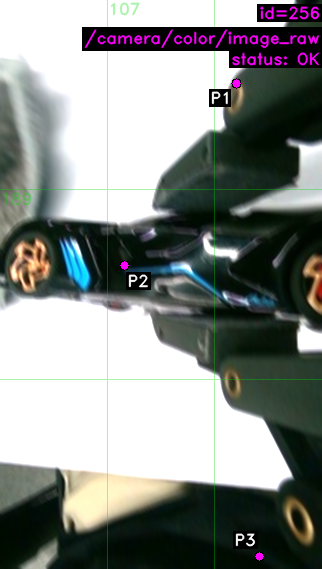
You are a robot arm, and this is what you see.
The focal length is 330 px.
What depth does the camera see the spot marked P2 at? 3.4 in
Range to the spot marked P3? 7.8 in
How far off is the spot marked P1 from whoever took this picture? 2.6 in
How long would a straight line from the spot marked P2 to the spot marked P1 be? 1.8 in
